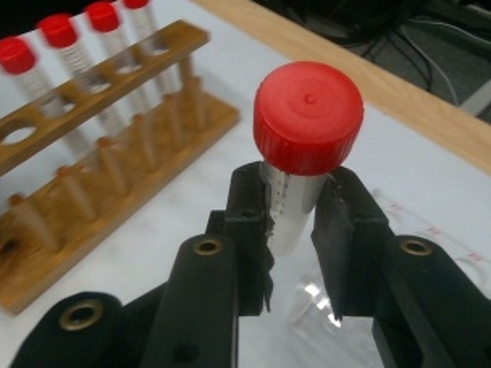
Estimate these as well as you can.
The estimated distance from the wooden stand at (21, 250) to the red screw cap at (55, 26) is 15.2 cm.
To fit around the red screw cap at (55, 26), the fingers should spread 1.8 cm.
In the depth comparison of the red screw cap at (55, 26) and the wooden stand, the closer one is the red screw cap.
